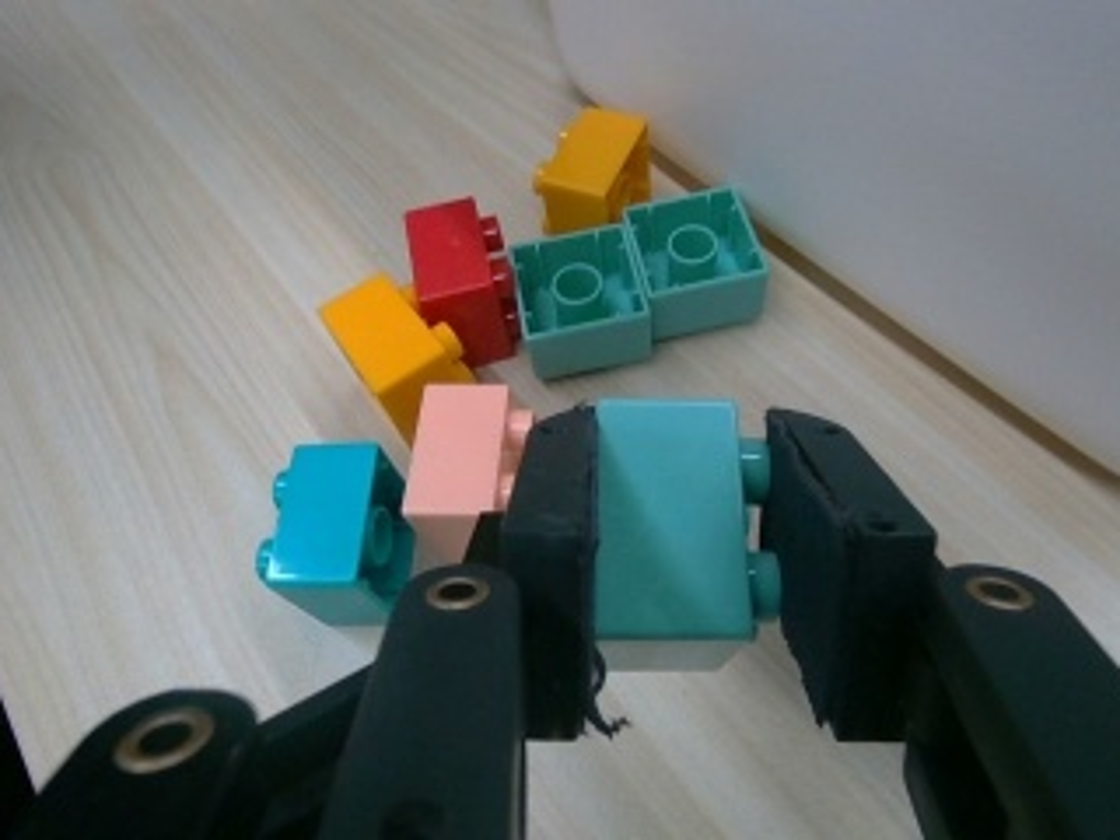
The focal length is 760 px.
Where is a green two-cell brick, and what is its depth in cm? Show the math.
Position in the image: (635, 278)
Endpoints: (620, 225), (659, 338)
Apparent span = √((659 − 620)² + (338 − 225)²) = 120 px
Physical span ≈ 3.1 cm
Distance = focal length × physical span / apparent span = 760 × 3.1 / 120 = 19.6 cm
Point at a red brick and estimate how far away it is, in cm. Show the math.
Position in the image: (460, 274)
Endpoints: (447, 205), (480, 366)
Apparent span = √((480 − 447)² + (366 − 205)²) = 164 px
Physical span ≈ 4.2 cm
Distance = focal length × physical span / apparent span = 760 × 4.2 / 164 = 19.5 cm
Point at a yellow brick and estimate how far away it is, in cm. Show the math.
Position in the image: (386, 351)
Endpoints: (358, 377), (430, 326)
Apparent span = √((430 − 358)² + (377 − 326)²) = 88 px
Physical span ≈ 2.0 cm
Distance = focal length × physical span / apparent span = 760 × 2.0 / 88 = 17.3 cm
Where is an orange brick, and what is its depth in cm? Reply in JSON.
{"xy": [596, 169], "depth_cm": 20.0}
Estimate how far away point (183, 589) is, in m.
0.183
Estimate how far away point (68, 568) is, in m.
0.188
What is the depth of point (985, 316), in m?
0.170
